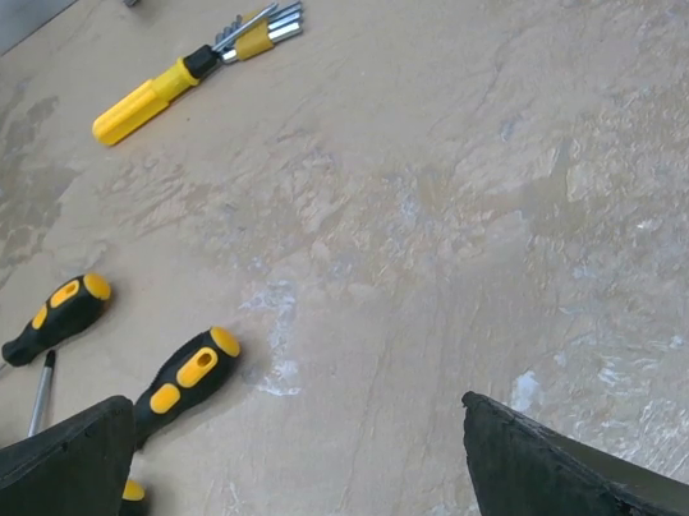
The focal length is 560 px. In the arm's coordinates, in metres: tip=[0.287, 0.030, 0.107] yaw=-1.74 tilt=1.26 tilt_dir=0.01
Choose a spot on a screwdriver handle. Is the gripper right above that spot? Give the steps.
Screwdriver handle: at (200, 364)
Where the gripper would land: (410, 457)
Error right in the image ≈ -0.089 m
Error up in the image ≈ 0.046 m
Image right, in the arm's axes = (cos(yaw), sin(yaw)) = (cos(-1.74), sin(-1.74)) = (-0.168, -0.986)
Image up, in the arm's axes = (-sin(yaw), cos(yaw)) = (0.986, -0.168)
Move = error right × image right + error up × image up = -0.089 × (-0.168, -0.986) + 0.046 × (0.986, -0.168) = (0.060, 0.080) m
New position = tip + move = (0.287, 0.030) + (0.060, 0.080) = (0.347, 0.110) m
Distance to move = √(0.060² + 0.080²) = 0.100 m
Lined up (within 0.02 m)? 0.100 ≥ 0.02, so no
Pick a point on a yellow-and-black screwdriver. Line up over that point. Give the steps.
Yellow-and-black screwdriver: at (76, 303)
Where the gripper would land: (410, 457)
Error right in the image ≈ -0.179 m
Error up in the image ≈ 0.095 m
Image right, in the arm's axes = (cos(yaw), sin(yaw)) = (cos(-1.74), sin(-1.74)) = (-0.168, -0.986)
Image up, in the arm's axes = (-sin(yaw), cos(yaw)) = (0.986, -0.168)
Move = error right × image right + error up × image up = -0.179 × (-0.168, -0.986) + 0.095 × (0.986, -0.168) = (0.124, 0.161) m
New position = tip + move = (0.287, 0.030) + (0.124, 0.161) = (0.411, 0.191) m
Distance to move = √(0.124² + 0.161²) = 0.203 m
Lined up to begin with (within 0.02 m)? 0.203 ≥ 0.02, so no
